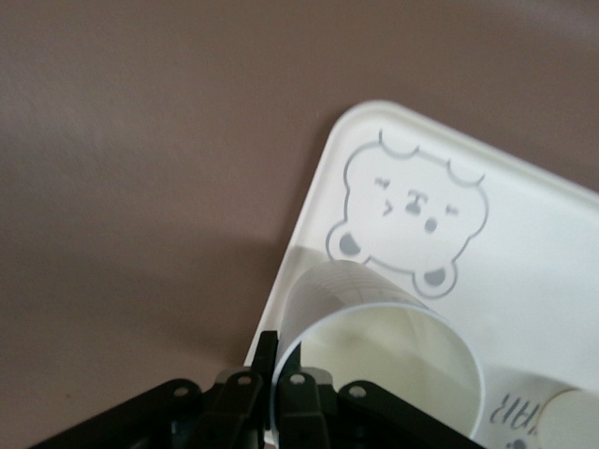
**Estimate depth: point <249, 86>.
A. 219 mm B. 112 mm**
A

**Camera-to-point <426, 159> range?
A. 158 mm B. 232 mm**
B

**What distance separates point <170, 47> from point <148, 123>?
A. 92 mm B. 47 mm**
B

